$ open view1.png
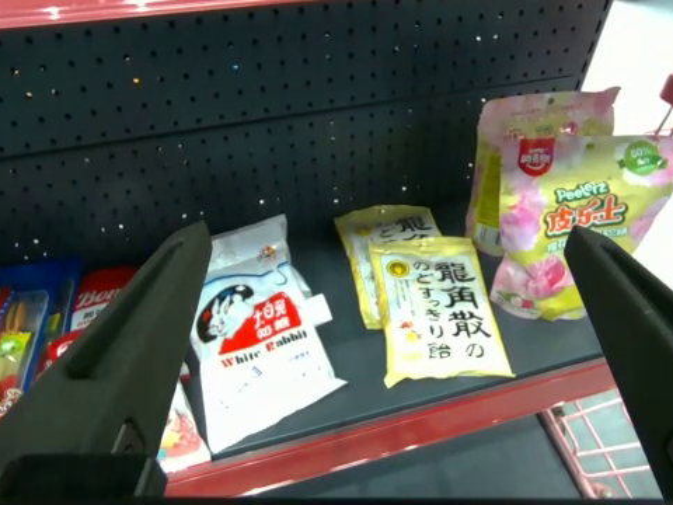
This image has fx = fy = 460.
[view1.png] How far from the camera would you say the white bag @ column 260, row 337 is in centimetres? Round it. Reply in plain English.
It's about 47 cm away.

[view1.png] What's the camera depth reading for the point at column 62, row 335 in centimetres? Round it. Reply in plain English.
The point at column 62, row 335 sits about 50 cm away.

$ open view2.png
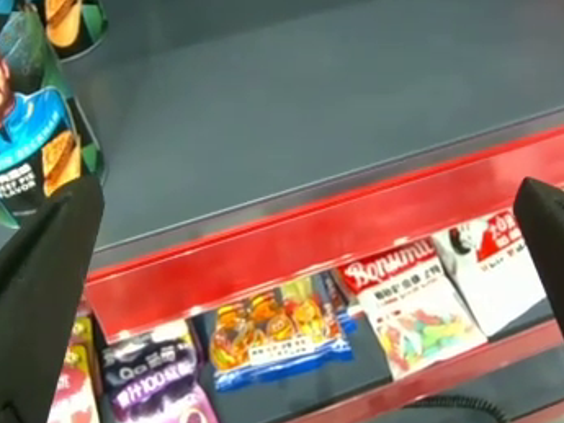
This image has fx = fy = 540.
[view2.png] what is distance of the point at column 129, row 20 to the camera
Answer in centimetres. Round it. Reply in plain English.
About 37 cm from the camera.

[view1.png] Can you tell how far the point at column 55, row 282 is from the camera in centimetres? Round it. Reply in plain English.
Depth: 54 cm.

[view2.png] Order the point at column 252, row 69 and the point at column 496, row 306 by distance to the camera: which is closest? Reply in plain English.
It looks like the point at column 252, row 69 is nearer.

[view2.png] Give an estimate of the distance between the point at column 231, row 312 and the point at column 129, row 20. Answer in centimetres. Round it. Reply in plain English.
It comes to 37 cm.

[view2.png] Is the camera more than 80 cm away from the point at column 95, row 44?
no

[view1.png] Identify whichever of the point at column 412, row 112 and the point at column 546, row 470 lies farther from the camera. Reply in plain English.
It would be the point at column 546, row 470.

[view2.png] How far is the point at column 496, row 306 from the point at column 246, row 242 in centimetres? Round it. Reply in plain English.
Roughly 50 cm in a straight line.

